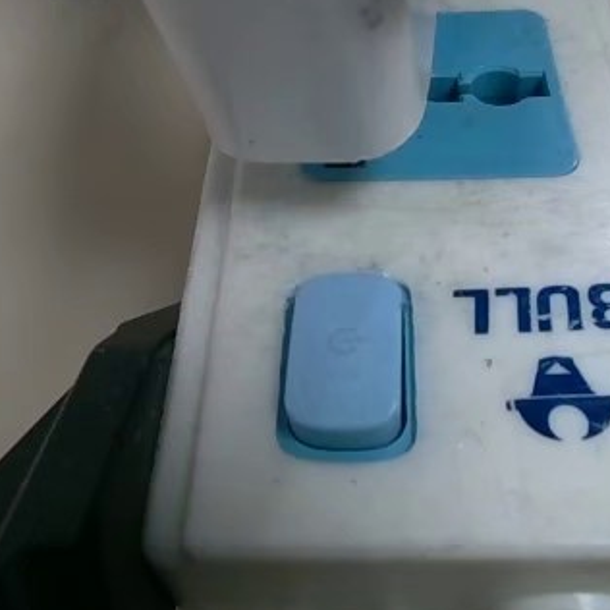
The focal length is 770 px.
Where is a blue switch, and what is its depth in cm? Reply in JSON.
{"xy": [348, 365], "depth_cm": 7.2}
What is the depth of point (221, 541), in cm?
6.5
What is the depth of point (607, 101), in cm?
9.6
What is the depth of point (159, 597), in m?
0.07
